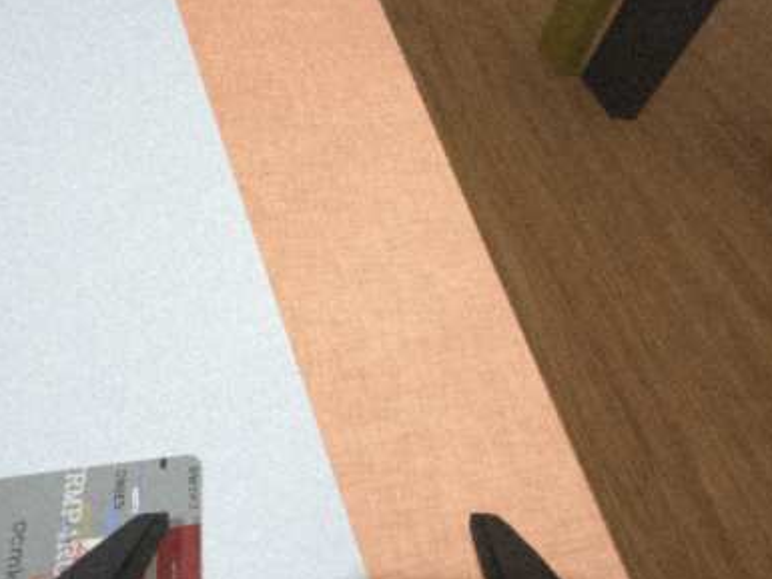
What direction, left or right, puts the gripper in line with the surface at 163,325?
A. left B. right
A
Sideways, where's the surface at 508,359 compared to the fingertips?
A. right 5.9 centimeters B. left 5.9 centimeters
A
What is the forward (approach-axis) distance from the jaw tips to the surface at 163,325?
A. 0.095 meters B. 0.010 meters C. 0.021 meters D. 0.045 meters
D
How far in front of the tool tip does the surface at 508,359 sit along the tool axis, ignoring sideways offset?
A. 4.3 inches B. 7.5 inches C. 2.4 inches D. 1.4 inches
C
